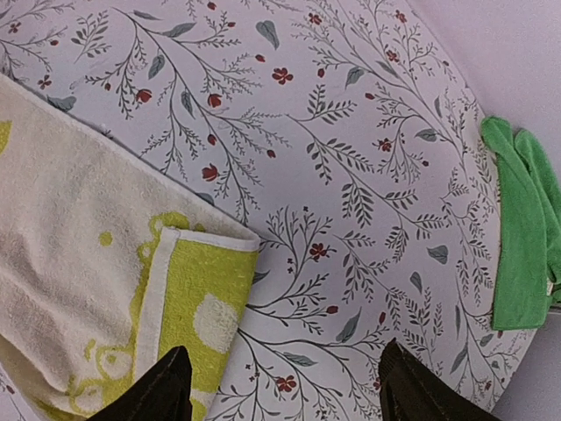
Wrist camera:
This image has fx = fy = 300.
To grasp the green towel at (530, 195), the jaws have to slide right.
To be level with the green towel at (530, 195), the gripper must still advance 200 mm.
